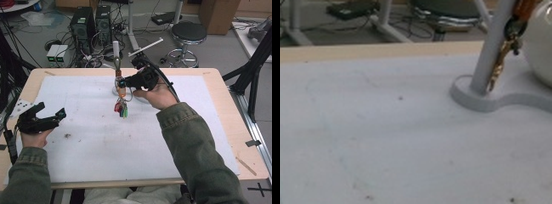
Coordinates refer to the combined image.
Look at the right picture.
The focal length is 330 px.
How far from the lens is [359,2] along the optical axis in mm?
2318

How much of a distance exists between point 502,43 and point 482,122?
83 mm

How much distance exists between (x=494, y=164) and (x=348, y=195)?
13.6 centimetres

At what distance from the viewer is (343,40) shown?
6.507ft

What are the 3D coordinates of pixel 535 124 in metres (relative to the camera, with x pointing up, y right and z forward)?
(-0.025, 0.130, 0.375)

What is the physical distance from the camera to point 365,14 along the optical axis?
231.8cm

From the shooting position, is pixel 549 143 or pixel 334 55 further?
pixel 334 55

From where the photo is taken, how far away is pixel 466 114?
1.194 ft

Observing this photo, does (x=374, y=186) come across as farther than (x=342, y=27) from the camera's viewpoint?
No

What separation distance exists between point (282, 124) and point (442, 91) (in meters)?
0.19

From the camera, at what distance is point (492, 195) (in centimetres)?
27.1

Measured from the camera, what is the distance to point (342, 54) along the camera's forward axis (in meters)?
0.46

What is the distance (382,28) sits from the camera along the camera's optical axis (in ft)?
6.98

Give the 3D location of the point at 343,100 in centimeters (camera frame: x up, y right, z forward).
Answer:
(0.2, -7.5, 33.9)

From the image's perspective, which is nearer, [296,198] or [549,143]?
[296,198]

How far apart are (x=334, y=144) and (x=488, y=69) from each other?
184mm

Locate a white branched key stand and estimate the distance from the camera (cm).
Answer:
[506, 20], 33.4 cm

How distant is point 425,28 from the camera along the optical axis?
94.19 inches
